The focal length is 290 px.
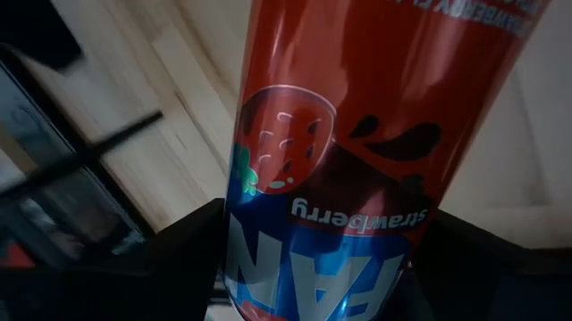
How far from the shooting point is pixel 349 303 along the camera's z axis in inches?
3.06

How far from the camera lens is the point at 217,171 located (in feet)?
1.16

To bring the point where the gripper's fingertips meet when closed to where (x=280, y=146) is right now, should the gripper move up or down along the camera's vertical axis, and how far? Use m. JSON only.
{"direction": "up", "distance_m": 0.023}

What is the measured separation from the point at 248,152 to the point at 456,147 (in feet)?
0.16

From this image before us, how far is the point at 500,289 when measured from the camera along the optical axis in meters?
0.06

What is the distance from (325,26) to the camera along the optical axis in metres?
0.06

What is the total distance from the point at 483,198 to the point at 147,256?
0.832ft

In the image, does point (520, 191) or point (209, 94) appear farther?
point (209, 94)

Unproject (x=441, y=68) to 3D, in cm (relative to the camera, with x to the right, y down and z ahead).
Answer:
(3.0, -1.9, 5.6)

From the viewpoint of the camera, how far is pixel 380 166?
63mm

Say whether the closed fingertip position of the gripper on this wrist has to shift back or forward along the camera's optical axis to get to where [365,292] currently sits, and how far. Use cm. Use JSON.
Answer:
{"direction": "back", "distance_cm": 3.2}

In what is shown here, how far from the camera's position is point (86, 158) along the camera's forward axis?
27.7 cm

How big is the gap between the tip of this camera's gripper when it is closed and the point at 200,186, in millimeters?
300

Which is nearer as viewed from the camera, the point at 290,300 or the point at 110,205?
the point at 290,300

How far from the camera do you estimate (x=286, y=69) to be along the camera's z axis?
62 mm

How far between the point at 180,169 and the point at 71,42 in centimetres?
29.6

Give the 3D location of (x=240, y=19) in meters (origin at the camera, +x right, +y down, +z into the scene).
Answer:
(-0.040, -0.121, 0.241)

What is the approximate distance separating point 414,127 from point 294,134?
0.03 metres

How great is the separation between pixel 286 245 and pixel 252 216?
12 millimetres

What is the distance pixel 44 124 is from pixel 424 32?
542mm

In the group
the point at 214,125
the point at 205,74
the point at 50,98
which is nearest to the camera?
the point at 205,74

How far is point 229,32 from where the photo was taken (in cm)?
25.2

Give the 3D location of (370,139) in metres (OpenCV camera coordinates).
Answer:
(0.017, -0.005, 0.061)

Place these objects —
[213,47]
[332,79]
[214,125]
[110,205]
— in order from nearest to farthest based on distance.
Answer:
[332,79]
[213,47]
[214,125]
[110,205]

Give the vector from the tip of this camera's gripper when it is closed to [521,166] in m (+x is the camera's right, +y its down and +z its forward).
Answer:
(0.160, -0.017, 0.099)

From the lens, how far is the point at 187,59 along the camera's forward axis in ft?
0.94

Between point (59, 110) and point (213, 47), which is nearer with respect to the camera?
point (213, 47)
